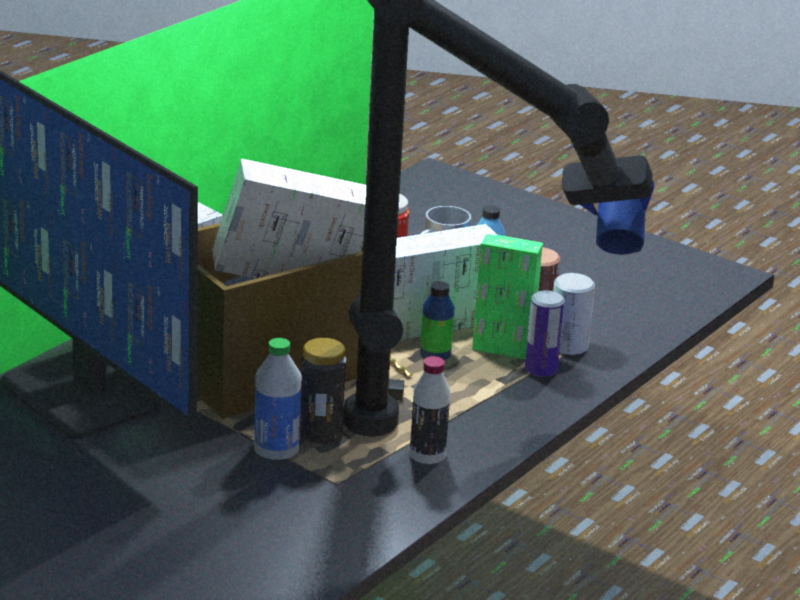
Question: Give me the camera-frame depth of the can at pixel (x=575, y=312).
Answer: about 3.19 metres

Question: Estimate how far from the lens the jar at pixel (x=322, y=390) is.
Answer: about 2.90 metres

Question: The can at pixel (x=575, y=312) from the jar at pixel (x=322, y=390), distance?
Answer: about 0.50 metres

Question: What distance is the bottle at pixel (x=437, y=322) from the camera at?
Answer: about 3.16 metres

